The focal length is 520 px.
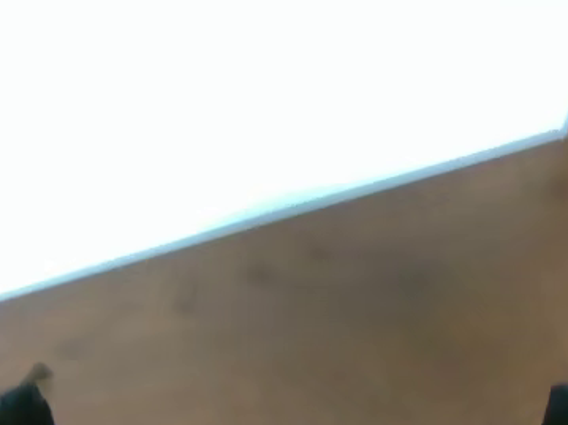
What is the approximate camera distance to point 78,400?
0.530 meters

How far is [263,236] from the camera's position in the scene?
0.645m

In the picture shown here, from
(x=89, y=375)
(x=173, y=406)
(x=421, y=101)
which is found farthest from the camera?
(x=421, y=101)

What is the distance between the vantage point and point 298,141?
578 millimetres

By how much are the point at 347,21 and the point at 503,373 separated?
0.375 m

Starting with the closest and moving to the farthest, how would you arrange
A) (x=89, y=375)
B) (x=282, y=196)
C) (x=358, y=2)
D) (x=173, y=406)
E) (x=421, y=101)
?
(x=358, y=2), (x=173, y=406), (x=89, y=375), (x=421, y=101), (x=282, y=196)

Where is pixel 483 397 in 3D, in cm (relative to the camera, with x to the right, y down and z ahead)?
(19.3, 17.9, 48.2)

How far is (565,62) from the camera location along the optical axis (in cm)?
61.1

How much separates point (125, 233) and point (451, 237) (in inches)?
15.11

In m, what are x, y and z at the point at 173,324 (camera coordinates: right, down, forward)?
(-0.125, 0.127, 0.576)

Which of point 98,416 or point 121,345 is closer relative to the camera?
point 98,416

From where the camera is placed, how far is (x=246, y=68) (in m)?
0.496

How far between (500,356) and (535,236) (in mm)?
167

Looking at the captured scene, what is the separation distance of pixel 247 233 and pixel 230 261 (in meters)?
0.046

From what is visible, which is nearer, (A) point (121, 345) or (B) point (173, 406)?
(B) point (173, 406)

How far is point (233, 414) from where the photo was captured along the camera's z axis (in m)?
0.501

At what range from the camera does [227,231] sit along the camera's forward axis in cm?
65.2

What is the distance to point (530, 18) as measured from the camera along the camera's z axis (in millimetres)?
553

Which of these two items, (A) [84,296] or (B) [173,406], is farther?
(A) [84,296]

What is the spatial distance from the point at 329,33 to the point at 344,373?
33.6cm

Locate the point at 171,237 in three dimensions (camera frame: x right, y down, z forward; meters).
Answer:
(-0.135, 0.031, 0.623)

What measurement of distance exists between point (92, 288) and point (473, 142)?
515 mm

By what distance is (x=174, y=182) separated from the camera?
0.565 m
